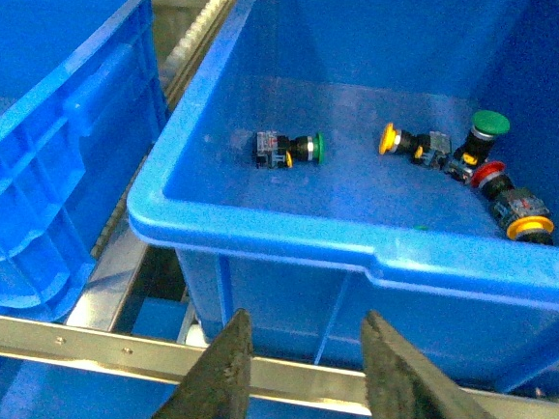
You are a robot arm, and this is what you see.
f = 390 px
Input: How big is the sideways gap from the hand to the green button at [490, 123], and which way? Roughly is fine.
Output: Right 23 centimetres.
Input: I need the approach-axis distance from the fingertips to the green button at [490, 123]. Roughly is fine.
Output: 34 centimetres.
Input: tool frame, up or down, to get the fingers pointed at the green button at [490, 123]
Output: Down.
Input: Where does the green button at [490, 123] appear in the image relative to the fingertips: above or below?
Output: Above.
